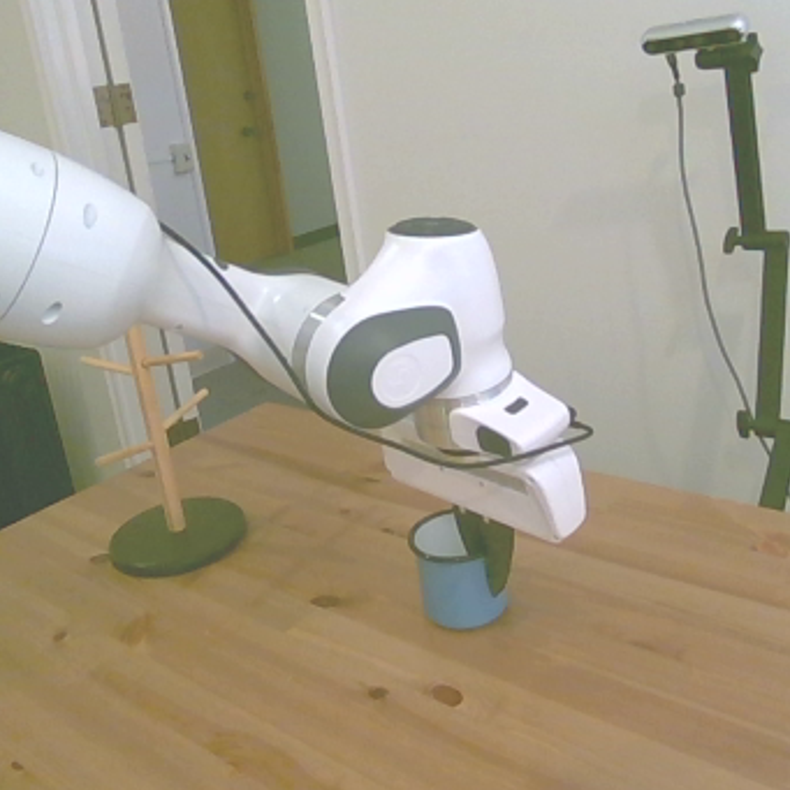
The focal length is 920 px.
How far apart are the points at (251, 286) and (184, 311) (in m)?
0.06
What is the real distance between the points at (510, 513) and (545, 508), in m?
0.05
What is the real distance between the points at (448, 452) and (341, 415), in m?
0.14
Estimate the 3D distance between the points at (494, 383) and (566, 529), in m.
0.12
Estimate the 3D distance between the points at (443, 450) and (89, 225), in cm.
36.1
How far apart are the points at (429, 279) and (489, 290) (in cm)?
5.4
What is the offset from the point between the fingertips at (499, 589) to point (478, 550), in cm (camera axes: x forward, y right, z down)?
-2.0, -2.0, -4.0
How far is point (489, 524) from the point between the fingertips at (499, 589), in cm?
8.5
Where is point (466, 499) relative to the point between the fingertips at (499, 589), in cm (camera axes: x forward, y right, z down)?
-5.0, -3.2, -9.1
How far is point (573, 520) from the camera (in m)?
0.70
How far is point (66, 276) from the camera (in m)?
0.48
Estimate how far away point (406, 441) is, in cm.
80.3
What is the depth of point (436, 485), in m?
0.79
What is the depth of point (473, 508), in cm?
77.8
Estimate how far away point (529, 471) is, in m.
0.68
